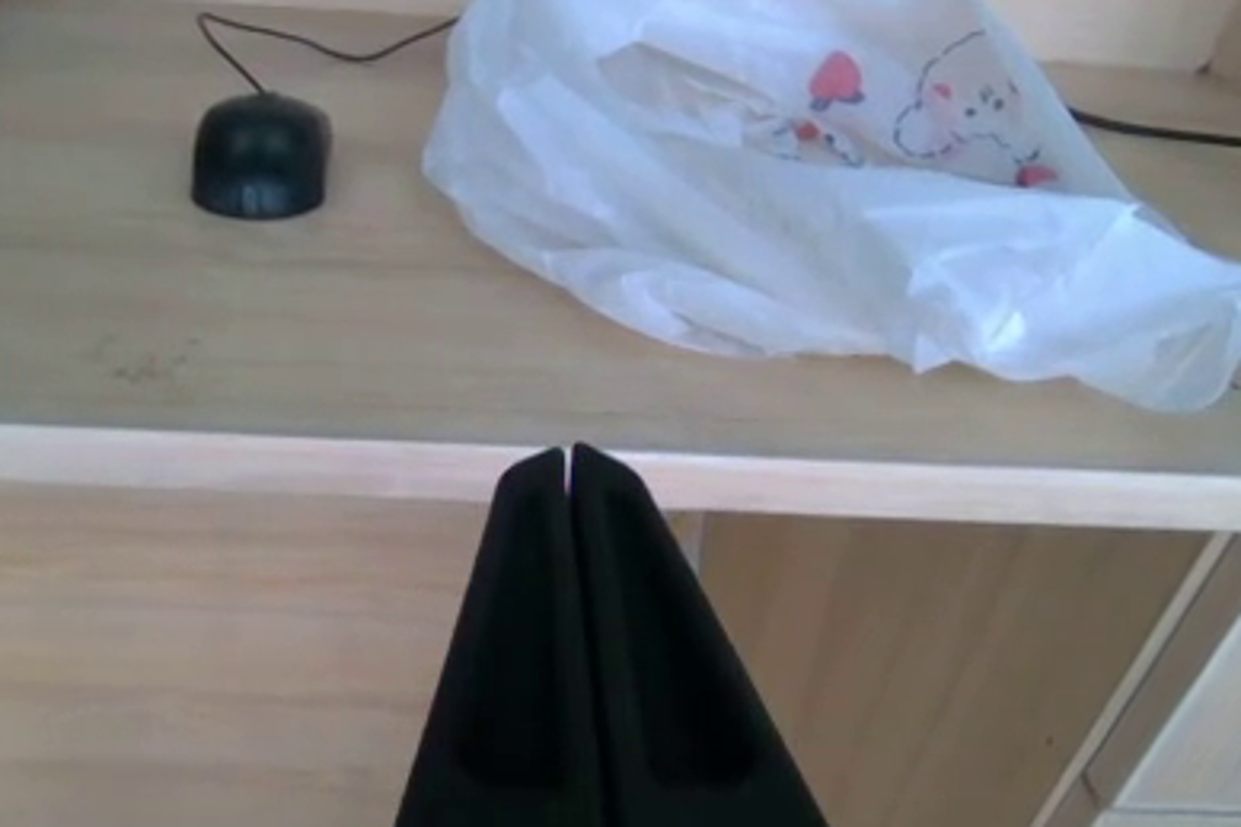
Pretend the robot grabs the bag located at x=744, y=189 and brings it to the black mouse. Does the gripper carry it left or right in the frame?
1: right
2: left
2
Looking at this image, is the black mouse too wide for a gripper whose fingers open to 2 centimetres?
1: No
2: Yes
2
